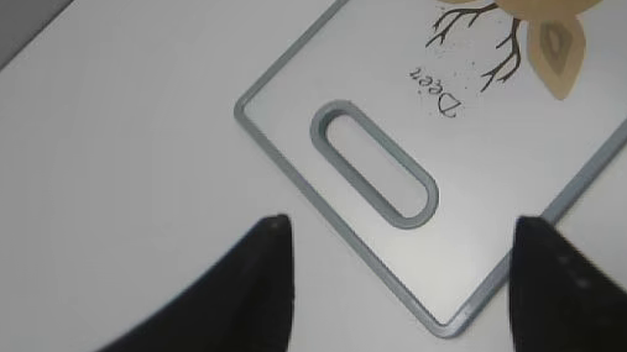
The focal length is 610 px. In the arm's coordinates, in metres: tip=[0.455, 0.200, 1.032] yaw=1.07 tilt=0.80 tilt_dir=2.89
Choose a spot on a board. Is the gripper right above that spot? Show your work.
Board: at (609, 132)
Going straight down, the gripper lands at: (503, 334)
Gap right in the picture: about 0.072 m
Gap up in the picture: about 0.116 m
Picture right, in the arm's axes = (cos(yaw), sin(yaw)) = (cos(1.07), sin(1.07)) = (0.480, 0.877)
Picture up, in the arm's axes = (-sin(yaw), cos(yaw)) = (-0.877, 0.480)
Move = gap right * picture right + gap up * picture up = 0.072 * (0.480, 0.877) + 0.116 * (-0.877, 0.480) = (-0.067, 0.119) m
New position = tip + move = (0.455, 0.200) + (-0.067, 0.119) = (0.388, 0.319) m
Distance to move = sqrt((-0.067)^2 + 0.119^2) = 0.137 m
Lined up (within 0.02 m)? 0.137 >= 0.02, so no
